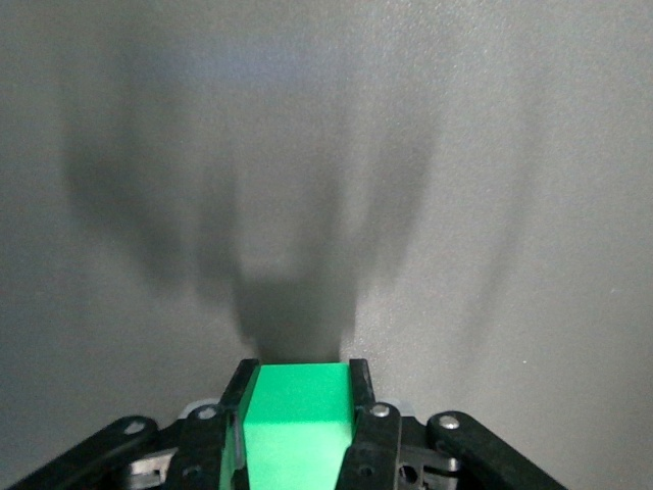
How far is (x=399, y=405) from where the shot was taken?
18.4cm

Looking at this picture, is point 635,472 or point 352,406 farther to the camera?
point 635,472

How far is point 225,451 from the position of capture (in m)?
0.096

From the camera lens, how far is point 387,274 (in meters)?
0.170

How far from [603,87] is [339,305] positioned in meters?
0.135

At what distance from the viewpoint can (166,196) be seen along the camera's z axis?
15.6cm

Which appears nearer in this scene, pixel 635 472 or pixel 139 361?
pixel 139 361

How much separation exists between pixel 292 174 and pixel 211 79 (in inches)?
1.76

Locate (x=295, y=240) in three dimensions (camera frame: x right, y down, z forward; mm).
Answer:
(-14, -4, 164)

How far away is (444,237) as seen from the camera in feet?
0.544

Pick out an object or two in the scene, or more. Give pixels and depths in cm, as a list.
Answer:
- green cube [297,430]: 11.7 cm

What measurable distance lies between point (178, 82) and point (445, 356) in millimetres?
161

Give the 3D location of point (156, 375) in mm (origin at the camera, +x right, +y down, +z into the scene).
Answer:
(-80, 58, 181)

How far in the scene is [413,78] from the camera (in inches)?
5.75

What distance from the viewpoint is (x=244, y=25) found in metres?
0.139

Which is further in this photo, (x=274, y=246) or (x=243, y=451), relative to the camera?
(x=274, y=246)

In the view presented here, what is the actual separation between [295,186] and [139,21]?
0.258ft

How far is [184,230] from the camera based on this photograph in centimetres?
16.1
